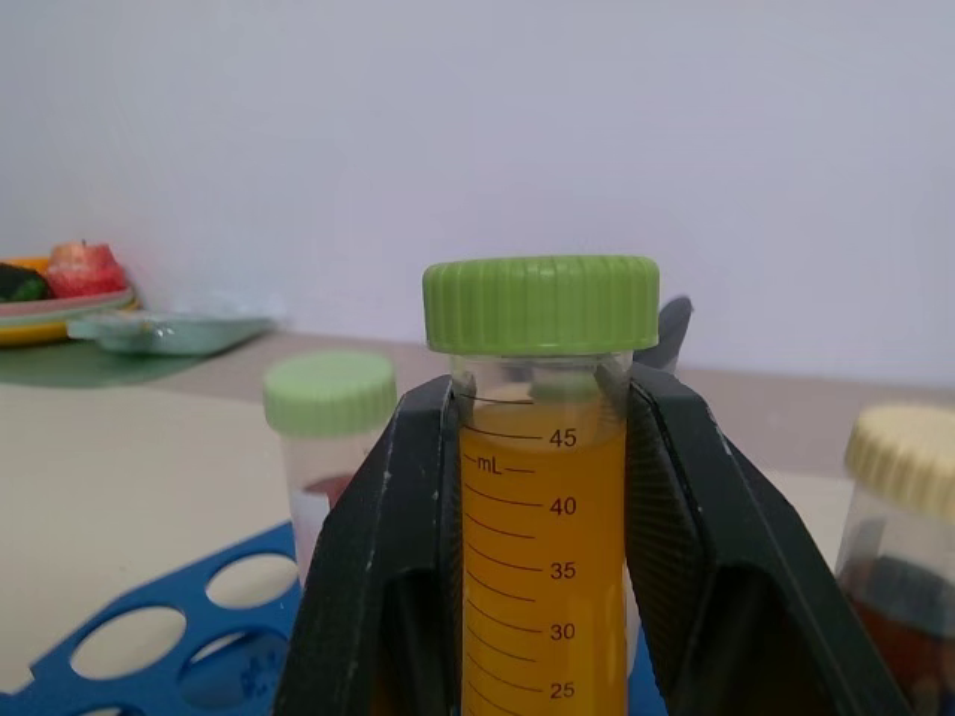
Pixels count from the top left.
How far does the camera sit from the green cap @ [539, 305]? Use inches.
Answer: Close to 2.9 inches.
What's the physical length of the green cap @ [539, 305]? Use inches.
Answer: Looks like 1.3 inches.
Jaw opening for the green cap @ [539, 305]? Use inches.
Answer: Around 0.5 inches across.
